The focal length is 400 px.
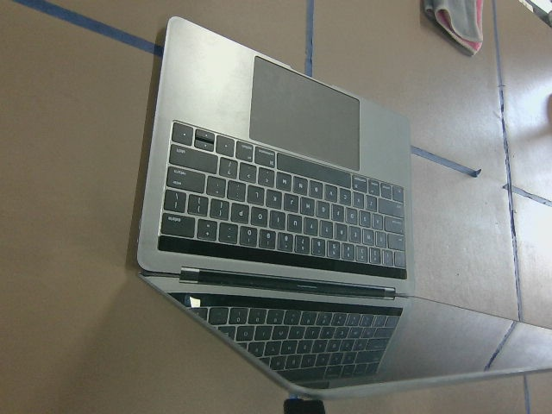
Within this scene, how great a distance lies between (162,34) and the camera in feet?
1.111

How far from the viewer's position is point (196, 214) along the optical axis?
1.049 ft

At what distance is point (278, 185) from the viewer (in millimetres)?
368

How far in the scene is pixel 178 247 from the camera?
0.307 m

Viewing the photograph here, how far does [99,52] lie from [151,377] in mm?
246

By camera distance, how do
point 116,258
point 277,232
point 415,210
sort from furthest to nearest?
point 415,210, point 277,232, point 116,258

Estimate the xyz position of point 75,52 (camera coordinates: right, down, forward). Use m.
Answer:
(-0.149, -0.117, 0.297)

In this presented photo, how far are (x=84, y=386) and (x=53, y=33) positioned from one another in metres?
0.250

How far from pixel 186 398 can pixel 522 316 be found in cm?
50.5

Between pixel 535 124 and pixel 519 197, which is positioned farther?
pixel 535 124

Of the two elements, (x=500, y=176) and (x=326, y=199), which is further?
(x=500, y=176)

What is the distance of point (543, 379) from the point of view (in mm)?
582

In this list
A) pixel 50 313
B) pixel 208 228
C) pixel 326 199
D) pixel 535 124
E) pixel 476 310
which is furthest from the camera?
pixel 535 124

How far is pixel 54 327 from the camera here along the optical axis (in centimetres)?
26.0

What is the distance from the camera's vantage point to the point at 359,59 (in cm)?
47.7

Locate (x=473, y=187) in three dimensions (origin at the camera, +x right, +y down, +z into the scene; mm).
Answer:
(279, -31, 567)

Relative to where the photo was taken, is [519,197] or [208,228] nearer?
[208,228]

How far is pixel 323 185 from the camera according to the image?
1.312 ft

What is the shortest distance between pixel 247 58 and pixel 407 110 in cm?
23.9

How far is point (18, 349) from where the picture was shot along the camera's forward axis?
247 millimetres

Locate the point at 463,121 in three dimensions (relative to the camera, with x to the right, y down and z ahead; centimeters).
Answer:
(27.3, -12.9, 58.4)

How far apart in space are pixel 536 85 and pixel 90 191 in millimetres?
810

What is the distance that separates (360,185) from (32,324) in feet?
1.040
